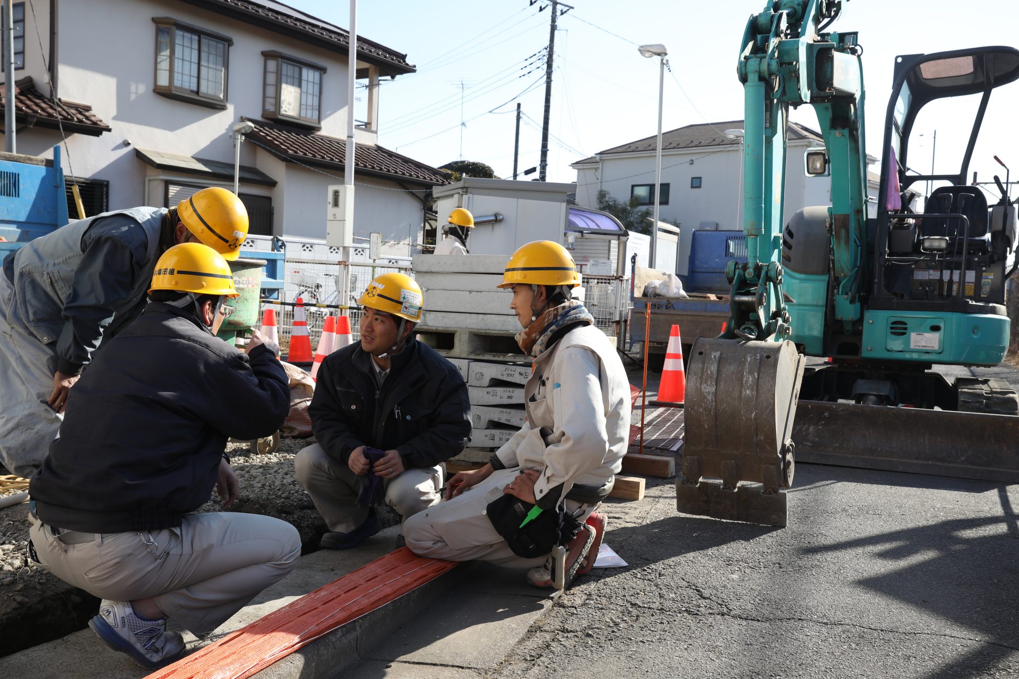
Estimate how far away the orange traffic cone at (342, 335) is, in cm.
904.7
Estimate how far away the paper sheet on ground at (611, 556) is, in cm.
448.0
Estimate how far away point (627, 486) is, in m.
5.875
